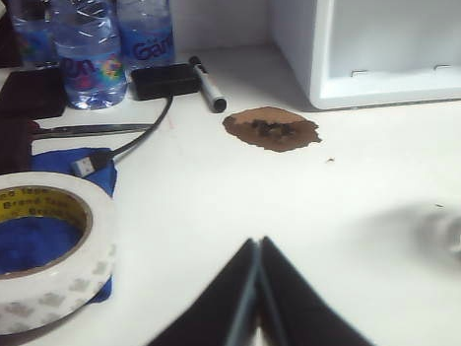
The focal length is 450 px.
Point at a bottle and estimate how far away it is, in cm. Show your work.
Pixel: (85, 31)
Opposite edges: (52, 32), (115, 22)
Size in pixels = √((115 − 52)² + (32 − 22)²) = 64 px
Real size ≈ 6.6 cm
Depth = focal length × real size / size in pixels = 450 × 6.6 / 64 = 46.4 cm
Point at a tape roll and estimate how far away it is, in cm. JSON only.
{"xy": [19, 302], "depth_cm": 25.2}
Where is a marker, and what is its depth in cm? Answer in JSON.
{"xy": [216, 101], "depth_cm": 50.0}
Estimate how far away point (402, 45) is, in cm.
51.1
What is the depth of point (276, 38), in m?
0.635
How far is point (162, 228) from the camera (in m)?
0.351
